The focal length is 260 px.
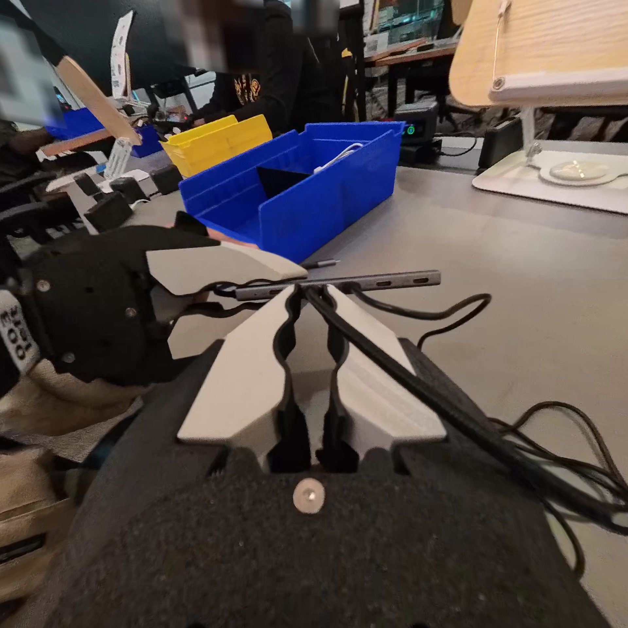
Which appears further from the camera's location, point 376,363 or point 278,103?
point 278,103

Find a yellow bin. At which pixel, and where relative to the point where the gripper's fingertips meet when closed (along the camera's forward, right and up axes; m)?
[217, 142], offset (0.618, -0.281, 0.485)

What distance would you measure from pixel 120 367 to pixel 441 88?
322.4cm

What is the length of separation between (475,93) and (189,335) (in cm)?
44.3

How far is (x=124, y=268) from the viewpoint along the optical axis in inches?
5.66

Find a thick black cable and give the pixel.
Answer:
(391, 360)

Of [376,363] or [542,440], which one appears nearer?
[376,363]

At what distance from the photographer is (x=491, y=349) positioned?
0.224 m

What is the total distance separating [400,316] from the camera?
26.8cm

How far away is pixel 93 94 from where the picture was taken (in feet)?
2.608

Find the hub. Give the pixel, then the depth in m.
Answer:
[391, 281], 0.148 m

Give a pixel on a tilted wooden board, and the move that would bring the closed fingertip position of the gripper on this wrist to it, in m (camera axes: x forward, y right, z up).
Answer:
(543, 51), offset (0.135, 0.251, 0.271)

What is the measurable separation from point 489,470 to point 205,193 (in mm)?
481

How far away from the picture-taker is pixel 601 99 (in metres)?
0.263

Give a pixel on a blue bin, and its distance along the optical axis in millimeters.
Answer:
(322, 217), 356 millimeters

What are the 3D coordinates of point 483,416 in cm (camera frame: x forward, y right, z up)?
(6.9, 4.5, -2.7)

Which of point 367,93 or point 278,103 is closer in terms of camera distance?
point 278,103

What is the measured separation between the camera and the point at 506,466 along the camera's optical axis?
2.28 inches

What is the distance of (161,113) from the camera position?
104.7 cm

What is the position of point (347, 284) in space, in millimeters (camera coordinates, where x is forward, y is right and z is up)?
(146, 19, 16)

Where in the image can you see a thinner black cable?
(425,314)

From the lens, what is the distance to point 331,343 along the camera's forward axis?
11.0 cm

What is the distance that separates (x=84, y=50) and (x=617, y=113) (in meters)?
3.941
